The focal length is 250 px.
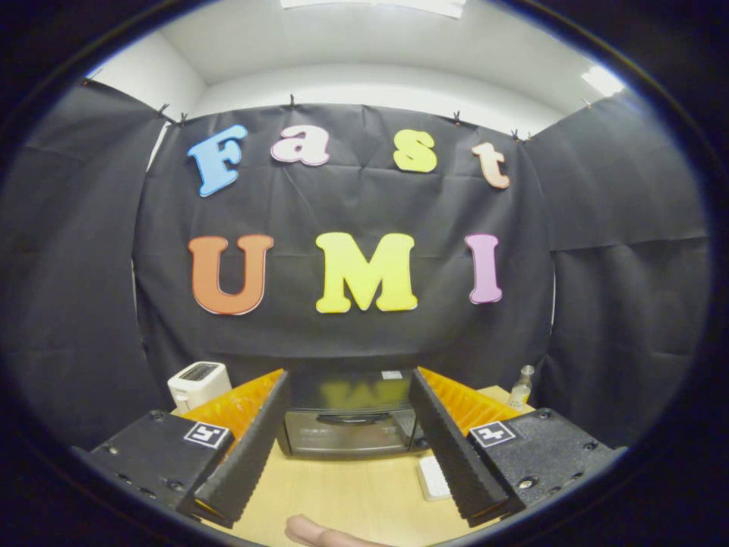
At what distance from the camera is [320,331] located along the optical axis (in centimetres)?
77.3

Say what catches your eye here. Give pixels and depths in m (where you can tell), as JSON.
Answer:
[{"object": "table", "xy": [345, 494]}, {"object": "white toaster", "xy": [199, 384], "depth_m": 0.462}, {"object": "small clear bottle", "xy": [522, 386]}, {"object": "toaster oven", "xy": [349, 425]}]

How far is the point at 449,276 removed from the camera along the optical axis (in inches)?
33.86

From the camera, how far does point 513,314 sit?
891mm

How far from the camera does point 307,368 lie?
29.41 inches

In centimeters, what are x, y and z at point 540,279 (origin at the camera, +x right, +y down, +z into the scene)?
(82.0, 2.6, 92.0)

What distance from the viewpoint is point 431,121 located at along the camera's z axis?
956mm

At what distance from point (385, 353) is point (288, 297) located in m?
0.394

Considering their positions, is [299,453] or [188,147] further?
[188,147]

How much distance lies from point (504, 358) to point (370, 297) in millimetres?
677

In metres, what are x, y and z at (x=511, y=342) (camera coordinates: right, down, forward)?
(0.641, 0.336, 0.880)

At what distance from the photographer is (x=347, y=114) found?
2.844ft

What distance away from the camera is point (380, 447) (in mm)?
413

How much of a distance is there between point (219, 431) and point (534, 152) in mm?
1643

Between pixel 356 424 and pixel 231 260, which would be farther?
pixel 231 260

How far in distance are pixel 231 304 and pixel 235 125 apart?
875 millimetres

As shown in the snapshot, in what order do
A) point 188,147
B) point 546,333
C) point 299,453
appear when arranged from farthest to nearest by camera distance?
point 546,333, point 188,147, point 299,453

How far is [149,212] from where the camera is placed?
2.139 feet
